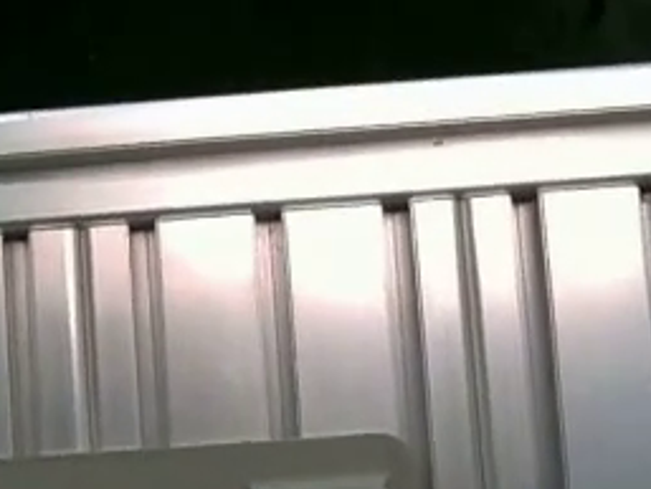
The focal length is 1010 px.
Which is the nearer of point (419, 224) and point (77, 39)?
point (419, 224)

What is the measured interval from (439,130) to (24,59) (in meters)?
0.89

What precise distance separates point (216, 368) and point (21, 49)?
89.6cm

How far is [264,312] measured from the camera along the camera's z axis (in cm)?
30.7

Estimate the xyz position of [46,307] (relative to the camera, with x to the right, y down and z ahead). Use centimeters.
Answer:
(-8.6, 1.9, 30.3)

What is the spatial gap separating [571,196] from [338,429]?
102mm

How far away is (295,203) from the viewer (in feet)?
1.02

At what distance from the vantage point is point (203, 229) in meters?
0.31

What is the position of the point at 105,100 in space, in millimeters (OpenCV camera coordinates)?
(-245, -160, 1104)

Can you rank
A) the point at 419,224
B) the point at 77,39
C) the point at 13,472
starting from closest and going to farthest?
the point at 13,472 < the point at 419,224 < the point at 77,39

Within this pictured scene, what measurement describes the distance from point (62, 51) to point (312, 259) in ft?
2.88

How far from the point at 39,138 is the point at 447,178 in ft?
0.41

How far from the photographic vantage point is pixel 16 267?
1.002ft

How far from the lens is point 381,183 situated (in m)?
0.31

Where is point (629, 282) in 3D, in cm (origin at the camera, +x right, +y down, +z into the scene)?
(9.3, 1.2, 31.4)

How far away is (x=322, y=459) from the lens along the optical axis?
0.30 metres

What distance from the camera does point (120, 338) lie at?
0.993 ft

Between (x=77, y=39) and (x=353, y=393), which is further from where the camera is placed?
(x=77, y=39)

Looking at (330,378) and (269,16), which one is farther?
(269,16)

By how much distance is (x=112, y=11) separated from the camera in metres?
1.11

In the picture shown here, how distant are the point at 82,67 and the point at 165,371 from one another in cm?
86.4

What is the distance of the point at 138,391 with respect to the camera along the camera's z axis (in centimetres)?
30.1

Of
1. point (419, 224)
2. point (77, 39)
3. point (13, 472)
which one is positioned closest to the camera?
point (13, 472)
